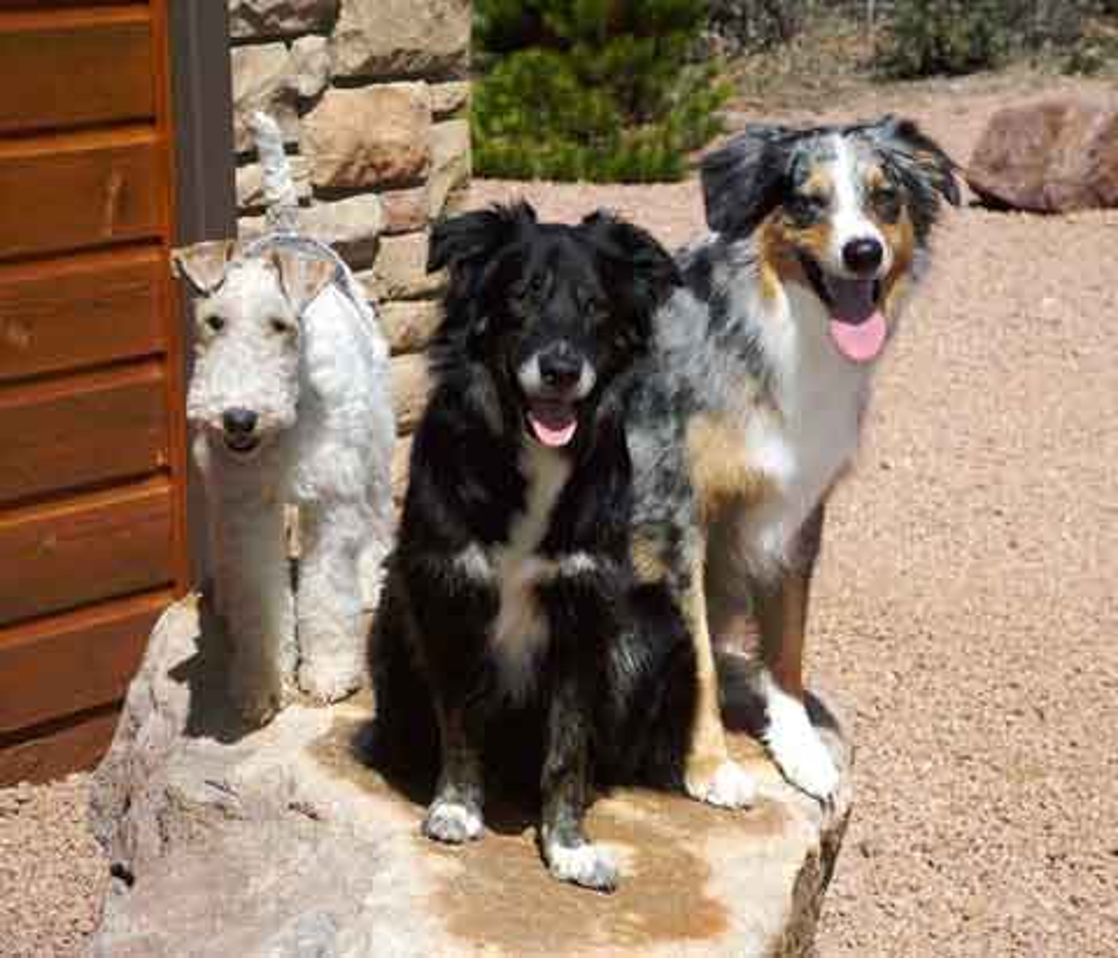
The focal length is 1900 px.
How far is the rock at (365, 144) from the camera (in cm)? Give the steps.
Edge pixels: (300, 140), (431, 140)
Real size ≈ 37.2 cm
Apparent size = 431 − 300 = 131 px
Distance from the camera = focal length × real size / apparent size = 1900 × 37.2 / 131 = 539.5 cm
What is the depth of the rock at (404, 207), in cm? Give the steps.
Edge pixels: (381, 214), (429, 206)
Real size ≈ 14.2 cm
Apparent size = √((429 − 381)² + (214 − 206)²) = 49 px
Distance from the camera = focal length × real size / apparent size = 1900 × 14.2 / 49 = 550.6 cm
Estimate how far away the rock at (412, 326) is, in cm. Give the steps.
Edge pixels: (379, 320), (438, 320)
Real size ≈ 17.7 cm
Apparent size = 438 − 379 = 59 px
Distance from the camera = focal length × real size / apparent size = 1900 × 17.7 / 59 = 570.0 cm
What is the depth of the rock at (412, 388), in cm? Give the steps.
Edge pixels: (401, 355), (409, 431)
Real size ≈ 23.2 cm
Apparent size = √((409 − 401)² + (431 − 355)²) = 76 px
Distance from the camera = focal length × real size / apparent size = 1900 × 23.2 / 76 = 580.0 cm
